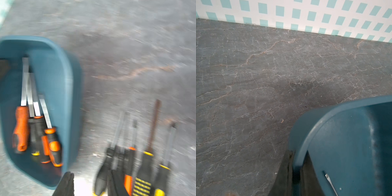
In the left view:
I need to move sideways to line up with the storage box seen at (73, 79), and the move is 2.3cm to the left.
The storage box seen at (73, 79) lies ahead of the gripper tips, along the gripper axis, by 10.9cm.
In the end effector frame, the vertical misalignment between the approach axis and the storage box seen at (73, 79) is 4.2cm up.
